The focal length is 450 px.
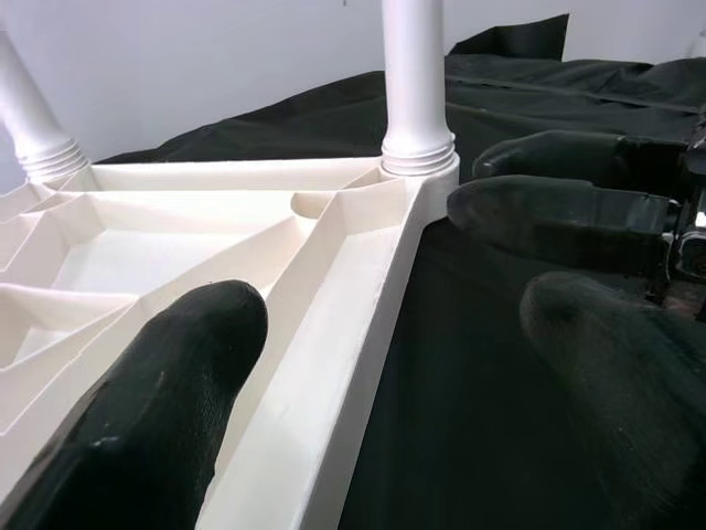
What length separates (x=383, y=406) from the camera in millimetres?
190

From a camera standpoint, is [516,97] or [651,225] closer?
[651,225]

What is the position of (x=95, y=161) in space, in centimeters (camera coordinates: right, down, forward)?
(-26.6, -10.4, 45.3)

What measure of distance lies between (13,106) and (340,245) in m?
0.32

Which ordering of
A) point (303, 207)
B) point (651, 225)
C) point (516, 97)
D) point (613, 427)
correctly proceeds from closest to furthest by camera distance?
point (613, 427) → point (651, 225) → point (303, 207) → point (516, 97)

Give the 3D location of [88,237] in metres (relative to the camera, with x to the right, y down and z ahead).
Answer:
(-0.201, -0.019, 0.333)

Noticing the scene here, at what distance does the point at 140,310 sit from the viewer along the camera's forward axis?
19.4 centimetres

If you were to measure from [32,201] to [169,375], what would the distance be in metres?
0.38

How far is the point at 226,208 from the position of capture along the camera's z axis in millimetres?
302

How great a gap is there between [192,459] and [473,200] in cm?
12.9

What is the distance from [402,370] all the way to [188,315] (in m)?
0.14

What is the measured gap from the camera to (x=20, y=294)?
0.776ft

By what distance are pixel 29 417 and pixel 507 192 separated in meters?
0.18

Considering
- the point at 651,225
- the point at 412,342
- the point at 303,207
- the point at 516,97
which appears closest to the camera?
the point at 651,225

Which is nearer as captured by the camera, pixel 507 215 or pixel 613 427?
pixel 613 427

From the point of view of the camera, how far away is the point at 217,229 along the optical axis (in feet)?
1.01

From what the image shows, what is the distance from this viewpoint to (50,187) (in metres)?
0.37

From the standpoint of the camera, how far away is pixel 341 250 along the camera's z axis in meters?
0.28

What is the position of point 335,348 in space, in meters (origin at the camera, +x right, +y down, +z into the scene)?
(-0.010, 0.040, 0.213)

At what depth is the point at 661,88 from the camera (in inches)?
18.13

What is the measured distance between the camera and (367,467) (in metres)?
0.17

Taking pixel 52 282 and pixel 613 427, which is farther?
pixel 52 282

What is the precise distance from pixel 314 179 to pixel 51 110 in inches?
10.27
